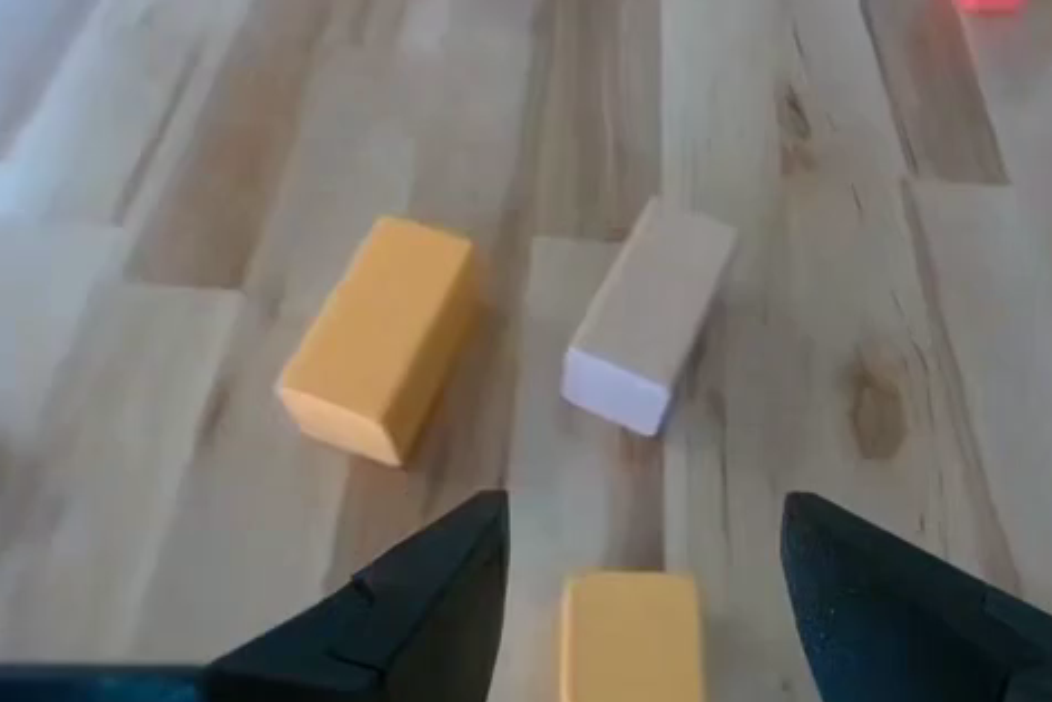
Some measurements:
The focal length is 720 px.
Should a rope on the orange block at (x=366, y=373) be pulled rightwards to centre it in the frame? yes
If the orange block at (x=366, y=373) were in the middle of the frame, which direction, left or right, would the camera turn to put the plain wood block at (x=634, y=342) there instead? right
